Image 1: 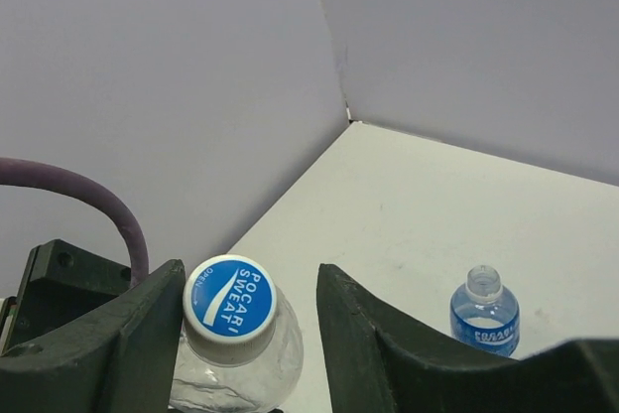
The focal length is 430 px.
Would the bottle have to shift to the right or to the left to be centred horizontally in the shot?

Left

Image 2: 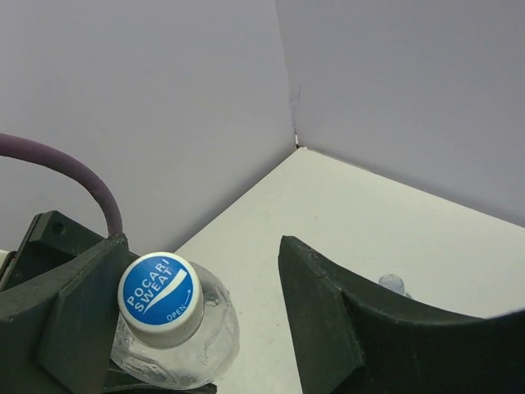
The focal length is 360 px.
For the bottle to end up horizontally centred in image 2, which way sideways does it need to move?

Right

